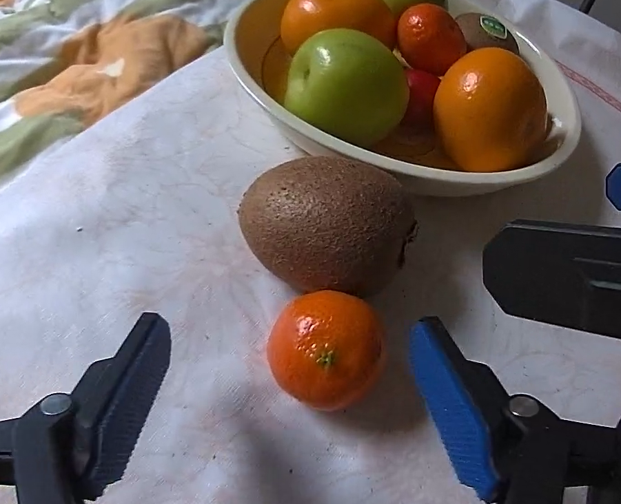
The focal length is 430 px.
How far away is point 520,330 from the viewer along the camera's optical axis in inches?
6.19

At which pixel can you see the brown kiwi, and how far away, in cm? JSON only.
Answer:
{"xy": [327, 233], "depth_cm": 13.1}

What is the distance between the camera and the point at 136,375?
86 mm

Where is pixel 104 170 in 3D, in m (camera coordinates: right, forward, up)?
(-0.096, 0.179, 0.037)

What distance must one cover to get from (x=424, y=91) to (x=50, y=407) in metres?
0.188

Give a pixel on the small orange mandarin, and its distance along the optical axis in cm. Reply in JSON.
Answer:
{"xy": [327, 348], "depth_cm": 11.5}

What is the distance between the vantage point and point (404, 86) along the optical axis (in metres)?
0.167

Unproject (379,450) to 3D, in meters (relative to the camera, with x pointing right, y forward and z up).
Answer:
(0.023, 0.130, -0.067)

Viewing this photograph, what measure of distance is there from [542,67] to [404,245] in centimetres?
17.9

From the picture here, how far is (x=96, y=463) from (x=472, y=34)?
0.814 ft

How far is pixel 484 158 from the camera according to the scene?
16.5 cm

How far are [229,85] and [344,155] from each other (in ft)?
0.337

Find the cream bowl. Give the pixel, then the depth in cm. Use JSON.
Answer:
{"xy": [563, 142], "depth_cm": 17.4}

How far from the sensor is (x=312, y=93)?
15.8cm

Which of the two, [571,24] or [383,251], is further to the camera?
[571,24]

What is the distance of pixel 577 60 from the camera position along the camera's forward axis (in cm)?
28.6

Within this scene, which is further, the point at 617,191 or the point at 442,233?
the point at 442,233

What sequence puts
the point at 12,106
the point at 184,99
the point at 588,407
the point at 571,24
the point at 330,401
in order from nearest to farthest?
the point at 330,401 → the point at 588,407 → the point at 184,99 → the point at 571,24 → the point at 12,106

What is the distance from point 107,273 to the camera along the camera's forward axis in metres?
0.152

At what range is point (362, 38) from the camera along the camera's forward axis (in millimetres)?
161
